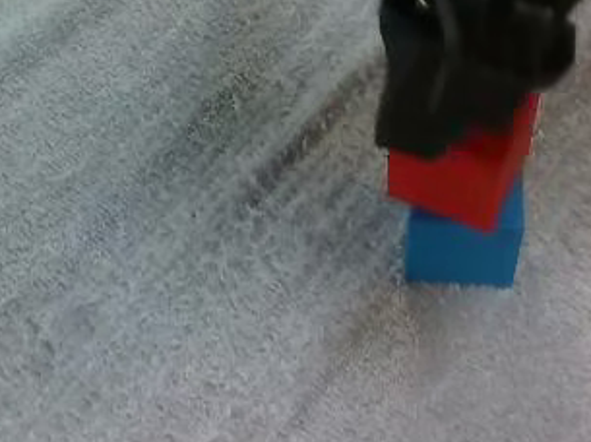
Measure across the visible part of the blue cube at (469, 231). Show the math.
Real span ≈ 3.9 cm
Endpoints: (407, 231), (522, 231)
Span in the image = 522 - 407 = 115 px
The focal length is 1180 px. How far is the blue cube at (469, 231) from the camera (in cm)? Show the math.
Depth = focal length × real span / span in the image = 1180 × 3.9 / 115 = 40.0 cm
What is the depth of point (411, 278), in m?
0.436
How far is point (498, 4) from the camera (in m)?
0.318
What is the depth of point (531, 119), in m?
0.377
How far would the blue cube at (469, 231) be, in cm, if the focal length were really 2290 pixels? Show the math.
Depth = focal length × real span / span in the image = 2290 × 3.9 / 115 = 77.7 cm
